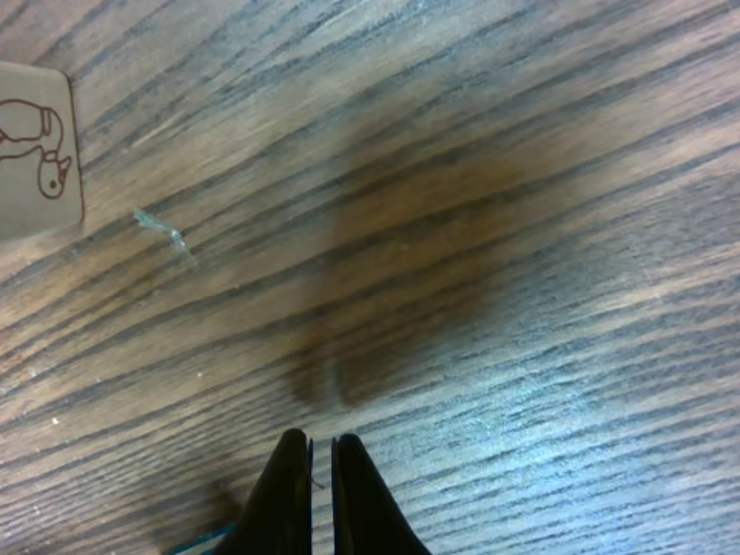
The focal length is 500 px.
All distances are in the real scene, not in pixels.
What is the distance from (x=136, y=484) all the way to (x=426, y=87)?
0.113 meters

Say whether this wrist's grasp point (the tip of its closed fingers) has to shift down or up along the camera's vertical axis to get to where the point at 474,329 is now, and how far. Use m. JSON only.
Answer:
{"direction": "up", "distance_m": 0.024}

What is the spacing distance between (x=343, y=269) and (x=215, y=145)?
0.034 meters

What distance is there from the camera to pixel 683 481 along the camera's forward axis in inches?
4.25

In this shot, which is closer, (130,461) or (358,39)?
(358,39)

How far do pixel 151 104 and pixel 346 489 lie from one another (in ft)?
0.254

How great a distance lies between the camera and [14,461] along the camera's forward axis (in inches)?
4.74

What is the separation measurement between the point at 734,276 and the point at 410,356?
0.061 meters

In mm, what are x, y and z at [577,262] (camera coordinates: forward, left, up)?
(96, -39, 3)

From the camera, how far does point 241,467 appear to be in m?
0.116

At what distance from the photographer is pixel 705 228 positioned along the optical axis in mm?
93

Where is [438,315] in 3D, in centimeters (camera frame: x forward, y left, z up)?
(10.1, -1.3, -0.8)

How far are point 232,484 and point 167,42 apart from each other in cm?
9.7

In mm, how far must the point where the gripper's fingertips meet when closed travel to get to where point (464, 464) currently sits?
33

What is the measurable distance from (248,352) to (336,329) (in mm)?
20

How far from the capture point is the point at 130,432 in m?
0.115

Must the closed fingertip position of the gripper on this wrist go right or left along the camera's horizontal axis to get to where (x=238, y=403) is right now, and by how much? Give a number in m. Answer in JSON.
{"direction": "left", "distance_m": 0.023}

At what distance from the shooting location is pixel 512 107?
89 millimetres

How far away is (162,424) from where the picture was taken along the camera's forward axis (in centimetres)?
11.4

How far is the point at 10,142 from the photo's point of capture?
7.8 cm

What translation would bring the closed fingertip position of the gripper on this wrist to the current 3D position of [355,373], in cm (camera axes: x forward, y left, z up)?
(1.2, -0.4, 1.4)

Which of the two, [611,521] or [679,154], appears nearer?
[679,154]

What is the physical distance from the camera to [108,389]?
112mm

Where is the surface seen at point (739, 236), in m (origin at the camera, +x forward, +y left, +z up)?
(0.093, -0.065, 0.007)

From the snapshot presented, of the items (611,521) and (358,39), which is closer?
(358,39)
